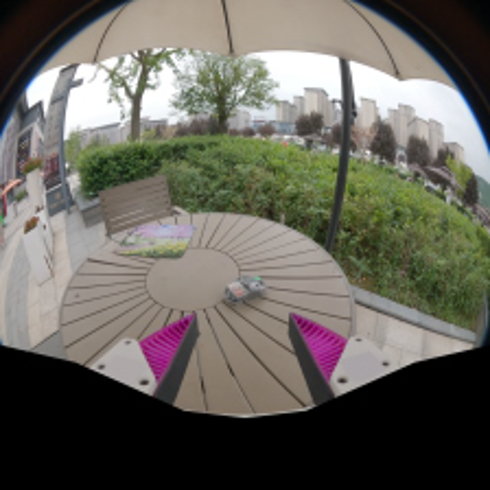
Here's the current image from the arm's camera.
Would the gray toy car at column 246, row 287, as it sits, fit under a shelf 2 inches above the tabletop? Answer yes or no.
Yes
